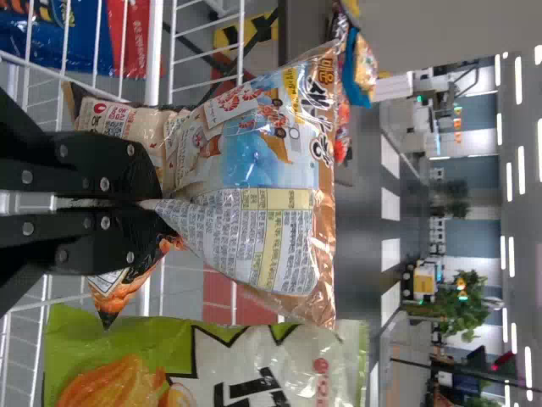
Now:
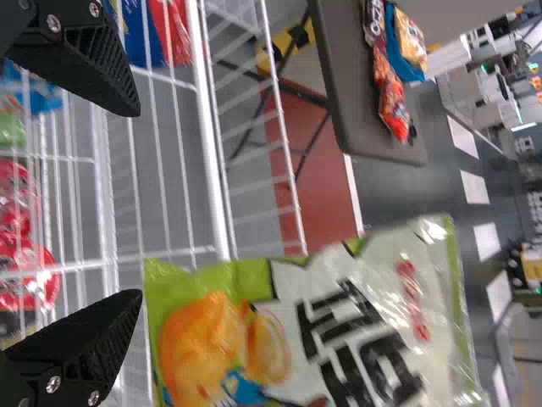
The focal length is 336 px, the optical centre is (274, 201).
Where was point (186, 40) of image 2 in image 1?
[143, 56]
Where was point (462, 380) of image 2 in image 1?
out of view
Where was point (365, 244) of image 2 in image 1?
[290, 333]
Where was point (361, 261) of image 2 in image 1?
[283, 350]
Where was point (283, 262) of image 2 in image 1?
[208, 334]
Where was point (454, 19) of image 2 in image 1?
[405, 55]
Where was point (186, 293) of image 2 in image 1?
[98, 352]
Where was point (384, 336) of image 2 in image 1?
out of view
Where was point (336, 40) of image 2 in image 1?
[298, 52]
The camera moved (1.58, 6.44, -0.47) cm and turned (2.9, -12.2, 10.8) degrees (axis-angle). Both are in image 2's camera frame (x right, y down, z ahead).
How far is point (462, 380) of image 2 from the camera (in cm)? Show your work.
In image 1: out of view, so can't triangulate
Depth by eye ≈ 17.6 cm
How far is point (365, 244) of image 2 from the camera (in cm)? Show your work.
In image 1: (290, 333)
Lens distortion: small
Without the rotation = (290, 333) rotated by (-2.9, 12.2, -10.8) degrees = (393, 346)
Shift in y = 346 - 244 = 102 px
Pixels from centre = 346 - 201 = 145 px
Depth = (focal length × move down - pixels from centre × move ahead) / shift = (336 × 6.44 - 145 × (-0.47)) / 102 = (2163.84 - (-68.15)) / 102 = 2231.99 / 102 = 21.9 cm
